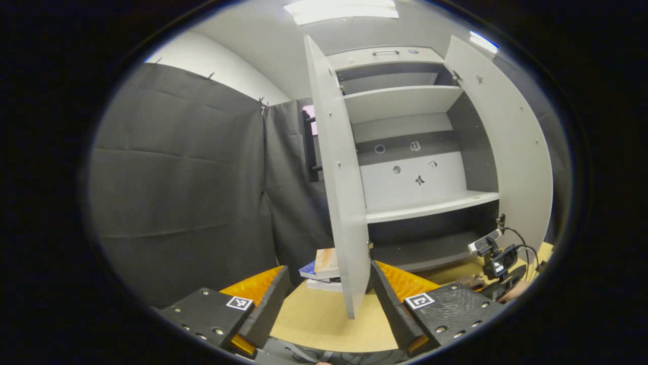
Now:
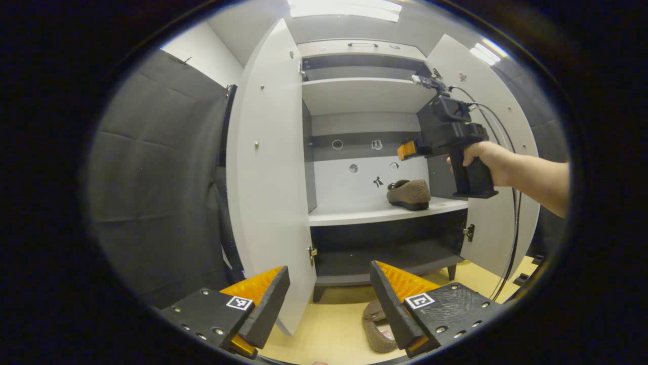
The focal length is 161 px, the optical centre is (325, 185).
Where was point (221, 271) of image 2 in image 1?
hidden
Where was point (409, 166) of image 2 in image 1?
[446, 163]
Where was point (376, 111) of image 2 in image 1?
[410, 114]
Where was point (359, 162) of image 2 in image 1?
[401, 164]
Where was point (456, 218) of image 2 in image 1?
[489, 209]
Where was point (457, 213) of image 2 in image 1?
[490, 204]
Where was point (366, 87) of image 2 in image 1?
[399, 95]
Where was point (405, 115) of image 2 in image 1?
[436, 116]
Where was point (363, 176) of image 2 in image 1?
[406, 176]
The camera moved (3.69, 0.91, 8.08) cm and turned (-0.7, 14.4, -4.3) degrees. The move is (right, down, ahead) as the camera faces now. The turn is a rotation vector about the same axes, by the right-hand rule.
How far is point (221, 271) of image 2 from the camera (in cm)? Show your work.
Match in image 1: hidden, so can't triangulate
Depth ≈ 82.2 cm
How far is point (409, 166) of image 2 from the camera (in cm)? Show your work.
Match in image 1: (446, 163)
Lens distortion: too large to triangulate
Depth ≈ 60.8 cm
